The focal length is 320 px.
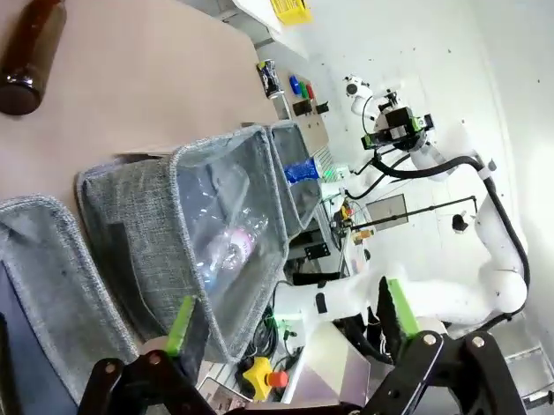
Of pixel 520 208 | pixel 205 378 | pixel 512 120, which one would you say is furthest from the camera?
pixel 520 208

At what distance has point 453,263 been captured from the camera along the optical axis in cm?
340.5

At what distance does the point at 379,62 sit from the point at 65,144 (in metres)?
3.358

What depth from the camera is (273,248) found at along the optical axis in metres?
0.541

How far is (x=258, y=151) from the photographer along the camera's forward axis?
0.501m

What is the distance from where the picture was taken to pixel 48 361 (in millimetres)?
193

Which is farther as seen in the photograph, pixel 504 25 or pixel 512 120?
pixel 512 120

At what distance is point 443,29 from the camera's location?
104.91 inches

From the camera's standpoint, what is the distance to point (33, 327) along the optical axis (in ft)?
0.619

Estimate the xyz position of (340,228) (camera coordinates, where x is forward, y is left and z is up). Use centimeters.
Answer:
(206.1, -41.8, -13.8)

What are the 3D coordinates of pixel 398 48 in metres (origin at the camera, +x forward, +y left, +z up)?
(2.894, -1.265, 1.660)

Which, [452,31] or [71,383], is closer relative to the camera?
[71,383]

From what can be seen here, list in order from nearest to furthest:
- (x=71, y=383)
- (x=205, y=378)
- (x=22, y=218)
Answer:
1. (x=22, y=218)
2. (x=71, y=383)
3. (x=205, y=378)

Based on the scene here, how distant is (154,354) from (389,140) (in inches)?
25.09

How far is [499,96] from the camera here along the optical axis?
2634 millimetres

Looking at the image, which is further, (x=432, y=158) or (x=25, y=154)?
(x=432, y=158)

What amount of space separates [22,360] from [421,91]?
3527 millimetres

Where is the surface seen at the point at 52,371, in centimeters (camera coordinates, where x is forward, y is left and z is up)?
(19.3, 18.6, -13.5)

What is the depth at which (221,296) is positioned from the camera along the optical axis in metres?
0.429

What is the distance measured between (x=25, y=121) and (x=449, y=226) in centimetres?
378.6

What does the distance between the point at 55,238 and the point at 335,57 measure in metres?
3.443

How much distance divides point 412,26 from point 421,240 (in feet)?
7.801

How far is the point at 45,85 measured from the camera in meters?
0.208
